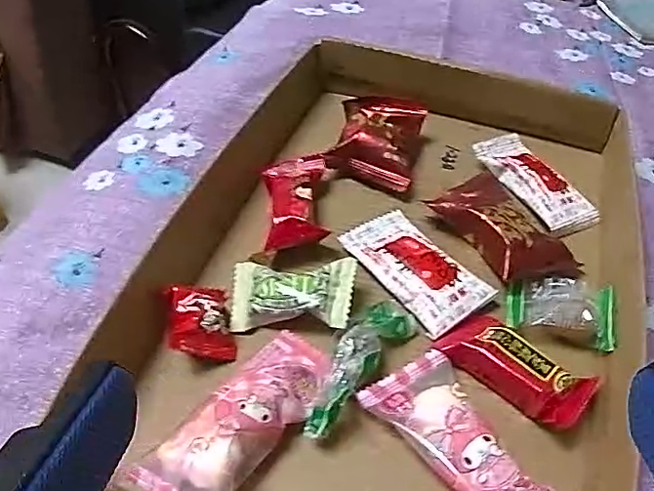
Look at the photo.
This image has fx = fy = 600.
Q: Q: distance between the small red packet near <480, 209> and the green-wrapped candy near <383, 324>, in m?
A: I get 0.079 meters.
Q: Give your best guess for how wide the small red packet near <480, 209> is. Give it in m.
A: Best guess: 0.031 meters.
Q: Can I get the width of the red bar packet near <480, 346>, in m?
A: Looks like 0.025 meters.
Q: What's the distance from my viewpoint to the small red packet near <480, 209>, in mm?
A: Somewhere near 291 millimeters.
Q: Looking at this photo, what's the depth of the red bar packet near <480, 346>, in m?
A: About 0.240 meters.
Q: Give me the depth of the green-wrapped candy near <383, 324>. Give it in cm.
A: I'd say 24.9 centimeters.
